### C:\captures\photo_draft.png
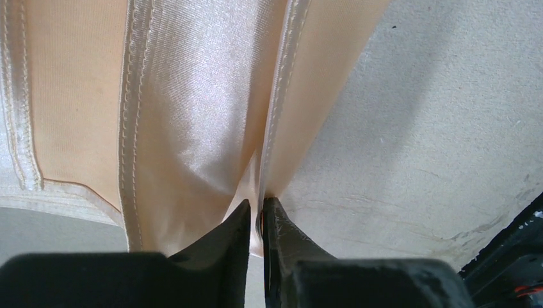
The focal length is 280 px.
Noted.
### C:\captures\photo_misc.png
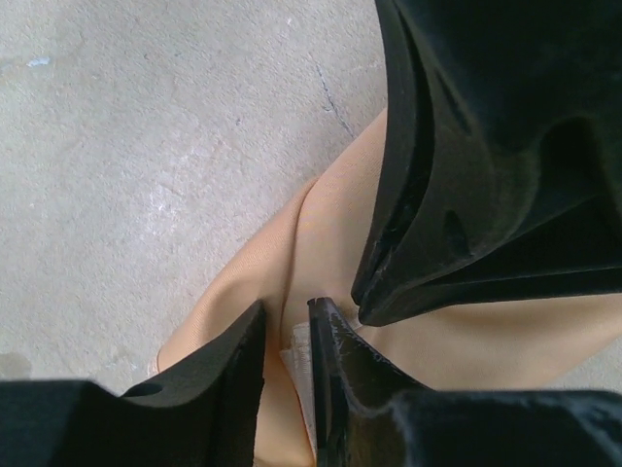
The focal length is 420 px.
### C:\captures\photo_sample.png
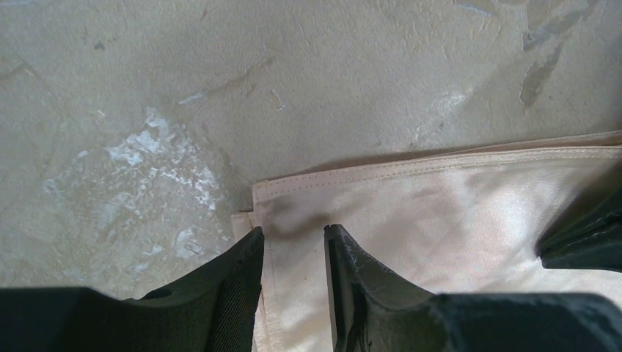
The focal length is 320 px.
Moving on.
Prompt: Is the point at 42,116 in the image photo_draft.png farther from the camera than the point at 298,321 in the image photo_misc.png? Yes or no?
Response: No.

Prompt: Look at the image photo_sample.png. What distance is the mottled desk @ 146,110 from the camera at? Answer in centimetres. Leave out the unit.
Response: 13.4

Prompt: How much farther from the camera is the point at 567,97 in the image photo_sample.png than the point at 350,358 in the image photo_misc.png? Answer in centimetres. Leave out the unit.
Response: 7.5

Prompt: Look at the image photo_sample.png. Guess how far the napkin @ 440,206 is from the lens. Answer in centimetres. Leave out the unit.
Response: 17.5

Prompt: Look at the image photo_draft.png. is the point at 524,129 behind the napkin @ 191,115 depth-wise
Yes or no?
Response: Yes.

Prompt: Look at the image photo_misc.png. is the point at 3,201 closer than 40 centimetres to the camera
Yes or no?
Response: Yes.

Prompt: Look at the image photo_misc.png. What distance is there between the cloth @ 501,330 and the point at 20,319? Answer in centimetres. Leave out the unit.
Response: 19.1

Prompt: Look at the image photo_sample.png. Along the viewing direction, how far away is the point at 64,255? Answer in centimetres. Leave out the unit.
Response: 14.7

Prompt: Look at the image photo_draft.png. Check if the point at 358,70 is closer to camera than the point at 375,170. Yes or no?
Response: Yes.

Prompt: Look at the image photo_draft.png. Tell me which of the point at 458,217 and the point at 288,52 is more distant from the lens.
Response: point at 458,217

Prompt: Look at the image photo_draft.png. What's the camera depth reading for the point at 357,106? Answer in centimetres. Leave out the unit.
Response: 13.4

